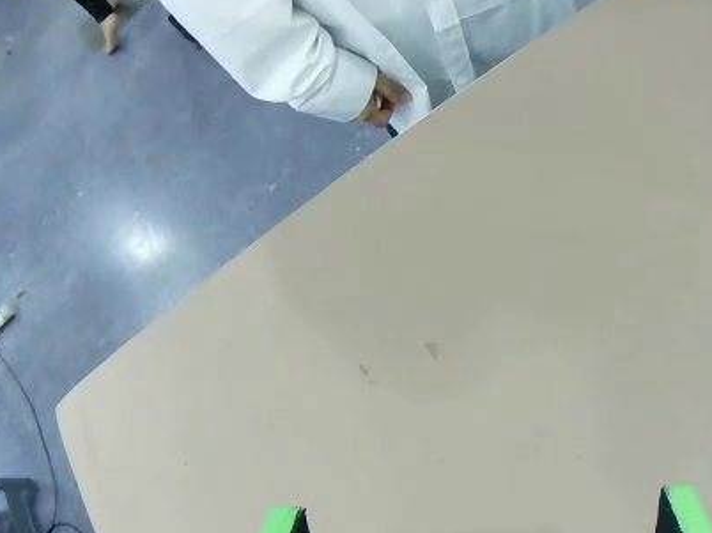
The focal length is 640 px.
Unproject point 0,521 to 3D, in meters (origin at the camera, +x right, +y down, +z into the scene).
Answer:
(-1.129, 0.769, 1.678)

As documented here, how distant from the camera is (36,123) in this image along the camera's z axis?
230.2cm

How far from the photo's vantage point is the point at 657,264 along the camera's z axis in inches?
17.68

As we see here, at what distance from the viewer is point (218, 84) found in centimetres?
195.7

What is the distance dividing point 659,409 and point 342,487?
0.249 meters

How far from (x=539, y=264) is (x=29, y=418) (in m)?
1.822

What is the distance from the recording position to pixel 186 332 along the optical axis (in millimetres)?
590

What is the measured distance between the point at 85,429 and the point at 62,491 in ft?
4.263

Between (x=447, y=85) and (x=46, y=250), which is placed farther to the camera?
(x=46, y=250)

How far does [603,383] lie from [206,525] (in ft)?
1.152

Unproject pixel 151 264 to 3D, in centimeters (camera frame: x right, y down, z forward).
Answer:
(-59.4, -1.0, 179.5)

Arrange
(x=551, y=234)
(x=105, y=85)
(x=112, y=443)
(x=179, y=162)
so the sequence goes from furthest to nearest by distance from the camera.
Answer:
(x=105, y=85) → (x=179, y=162) → (x=112, y=443) → (x=551, y=234)

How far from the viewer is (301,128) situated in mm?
1765

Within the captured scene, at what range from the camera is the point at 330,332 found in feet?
1.752

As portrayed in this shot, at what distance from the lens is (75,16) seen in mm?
2490

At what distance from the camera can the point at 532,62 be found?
55.3 centimetres

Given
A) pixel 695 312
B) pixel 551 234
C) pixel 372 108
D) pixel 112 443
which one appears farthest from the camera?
pixel 372 108

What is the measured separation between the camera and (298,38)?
628 millimetres

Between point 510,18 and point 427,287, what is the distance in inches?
14.43

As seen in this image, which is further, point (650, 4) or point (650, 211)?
point (650, 4)

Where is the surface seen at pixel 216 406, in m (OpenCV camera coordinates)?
(-0.125, 0.123, 0.551)

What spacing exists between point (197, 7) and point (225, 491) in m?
0.444

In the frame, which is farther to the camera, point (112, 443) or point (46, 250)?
point (46, 250)
